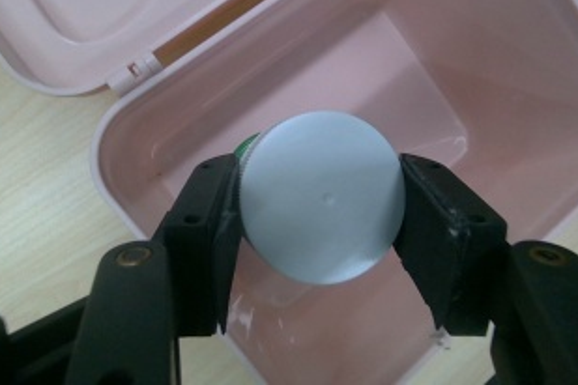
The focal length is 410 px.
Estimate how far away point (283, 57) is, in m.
0.284
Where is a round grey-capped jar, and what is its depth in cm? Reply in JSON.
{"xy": [322, 197], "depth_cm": 9.3}
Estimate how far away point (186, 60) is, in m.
0.151
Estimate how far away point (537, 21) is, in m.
0.206
